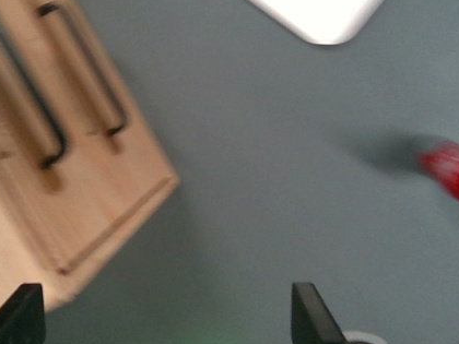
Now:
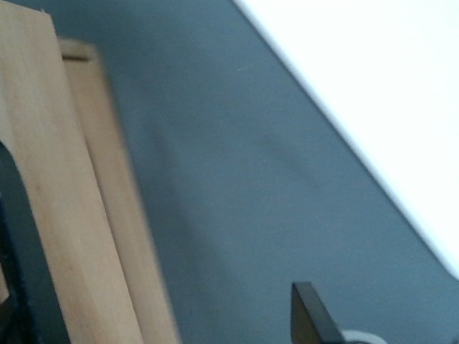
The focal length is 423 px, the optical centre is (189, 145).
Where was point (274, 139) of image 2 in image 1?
[188, 0]
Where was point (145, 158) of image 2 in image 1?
[111, 42]
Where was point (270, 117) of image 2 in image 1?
out of view
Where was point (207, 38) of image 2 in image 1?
out of view
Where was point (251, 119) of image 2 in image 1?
out of view
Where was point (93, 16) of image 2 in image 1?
out of view
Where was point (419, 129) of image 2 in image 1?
out of view
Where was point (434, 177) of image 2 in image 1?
out of view
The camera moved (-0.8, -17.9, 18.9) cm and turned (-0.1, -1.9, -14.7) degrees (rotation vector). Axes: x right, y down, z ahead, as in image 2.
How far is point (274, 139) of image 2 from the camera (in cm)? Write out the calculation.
Match in image 1: (188, 0)
Lens distortion: small
Without the rotation = (188, 0) rotated by (0.1, 1.9, 14.7) degrees = (239, 5)
Parallax in y = 5 - 139 = -134 px
Pixels from centre = 5 - 145 = -140 px
Depth = (focal length × move down - pixels from centre × move ahead) / parallax = (423 × (-17.9) - (-140) × 18.9) / (-134) = (-7571.7 - (-2646)) / (-134) = -4925.7 / (-134) = 36.8 cm
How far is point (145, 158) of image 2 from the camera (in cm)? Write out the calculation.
Match in image 1: (111, 42)
Lens distortion: small
Without the rotation = (111, 42) rotated by (0.1, 1.9, 14.7) degrees = (154, 27)
Parallax in y = 27 - 158 = -131 px
Pixels from centre = 27 - 145 = -118 px
Depth = (focal length × move down - pixels from centre × move ahead) / parallax = (423 × (-17.9) - (-118) × 18.9) / (-131) = (-7571.7 - (-2230.2)) / (-131) = -5341.5 / (-131) = 40.8 cm
